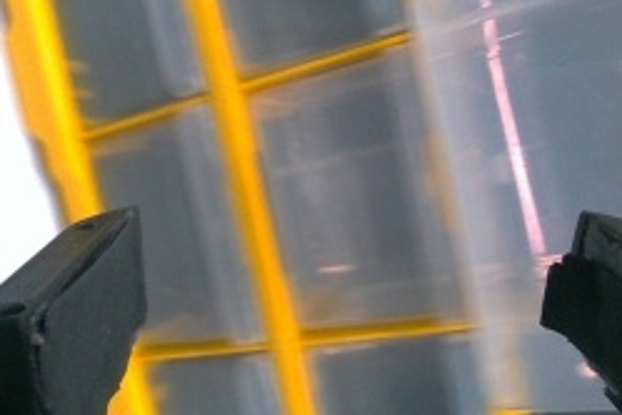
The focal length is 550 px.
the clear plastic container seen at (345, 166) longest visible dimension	0.111 m.
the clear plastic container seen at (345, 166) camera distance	0.238 m.
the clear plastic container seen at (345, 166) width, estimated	0.072 m.
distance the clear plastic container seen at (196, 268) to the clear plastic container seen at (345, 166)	0.092 m.
